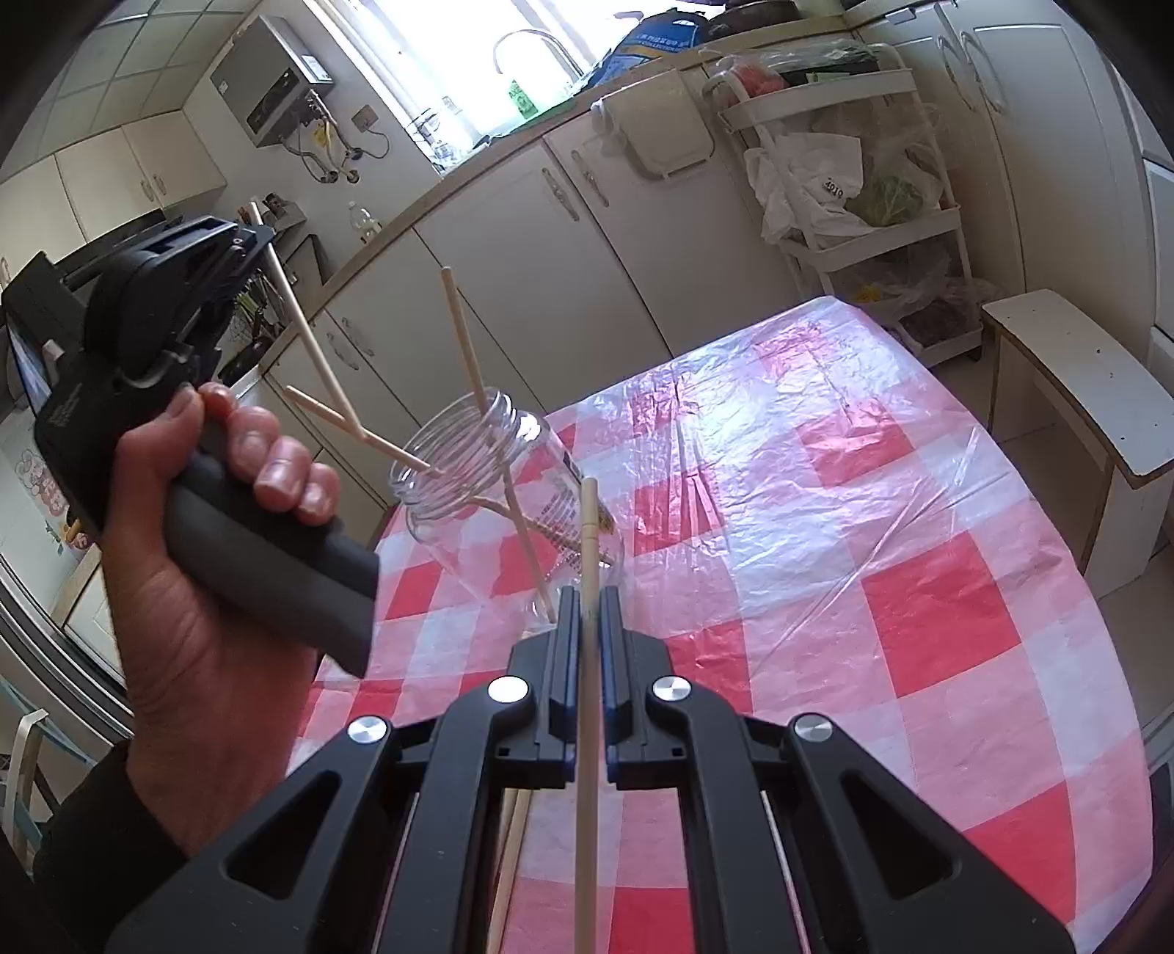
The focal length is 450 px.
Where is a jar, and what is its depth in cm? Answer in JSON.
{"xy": [458, 508], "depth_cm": 18.1}
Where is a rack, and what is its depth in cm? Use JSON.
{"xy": [837, 256], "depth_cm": 60.9}
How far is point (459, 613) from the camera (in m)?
0.296
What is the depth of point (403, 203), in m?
1.263
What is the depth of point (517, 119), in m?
1.108
